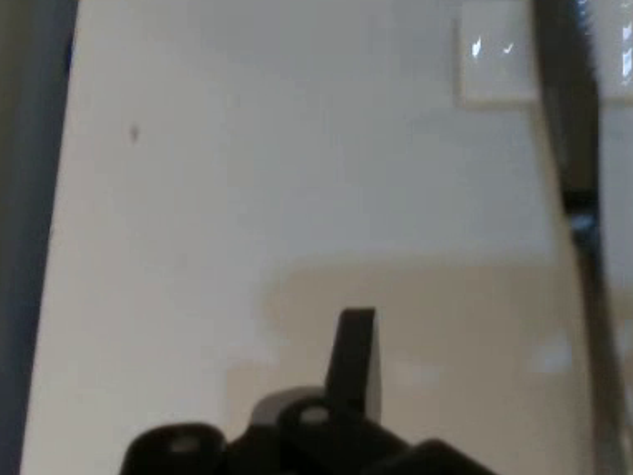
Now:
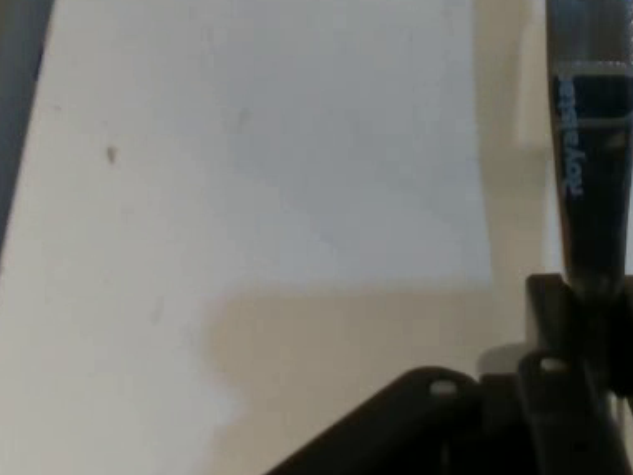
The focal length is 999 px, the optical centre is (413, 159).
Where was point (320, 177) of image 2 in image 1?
[308, 142]
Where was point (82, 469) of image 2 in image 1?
[134, 393]
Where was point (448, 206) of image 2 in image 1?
[413, 157]
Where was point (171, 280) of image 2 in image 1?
[193, 235]
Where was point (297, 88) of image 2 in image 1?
[283, 70]
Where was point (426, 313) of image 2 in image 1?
[402, 246]
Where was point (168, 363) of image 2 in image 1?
[196, 302]
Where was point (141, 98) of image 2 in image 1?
[156, 87]
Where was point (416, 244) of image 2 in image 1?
[390, 190]
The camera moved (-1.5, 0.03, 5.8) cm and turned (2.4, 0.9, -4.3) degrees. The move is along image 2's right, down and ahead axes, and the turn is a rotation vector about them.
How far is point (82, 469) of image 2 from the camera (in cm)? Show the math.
In image 1: (134, 393)
Lens distortion: small
Without the rotation = (134, 393) rotated by (-2.4, -0.9, 4.3) degrees = (95, 416)
Disparity in y = 416 - 469 = -53 px
Pixels from centre = 416 - 159 = 257 px
Depth = (focal length × move down - pixels from centre × move ahead) / disparity = (999 × 0.03 - 257 × 5.8) / (-53) = (29.97 - 1490.6) / (-53) = -1460.63 / (-53) = 27.6 cm
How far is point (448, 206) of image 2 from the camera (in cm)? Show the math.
In image 1: (413, 157)
Lens distortion: small
Without the rotation = (413, 157) rotated by (-2.4, -0.9, 4.3) degrees = (396, 198)
Disparity in x = 396 - 448 = -52 px
Pixels from centre = 396 - 413 = -17 px
Depth = (focal length × move right - pixels from centre × move ahead) / disparity = (999 × (-1.5) - (-17) × 5.8) / (-52) = (-1498.5 - (-98.6)) / (-52) = -1399.9 / (-52) = 26.9 cm
